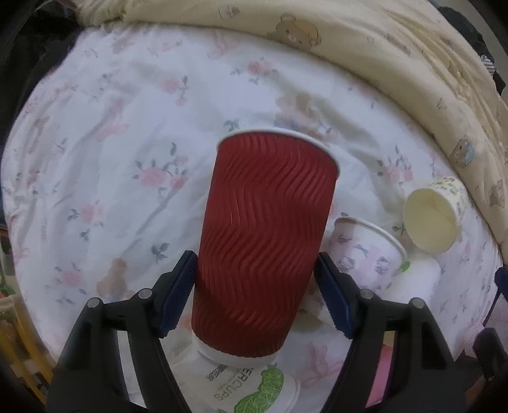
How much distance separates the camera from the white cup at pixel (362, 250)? The white cup at pixel (362, 250) has a depth from the camera of 11.1 cm.
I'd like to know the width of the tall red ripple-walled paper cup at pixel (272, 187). The true width of the tall red ripple-walled paper cup at pixel (272, 187) is 6.4 cm.
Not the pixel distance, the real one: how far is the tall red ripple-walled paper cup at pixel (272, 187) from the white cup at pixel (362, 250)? The tall red ripple-walled paper cup at pixel (272, 187) and the white cup at pixel (362, 250) are 7.6 cm apart.
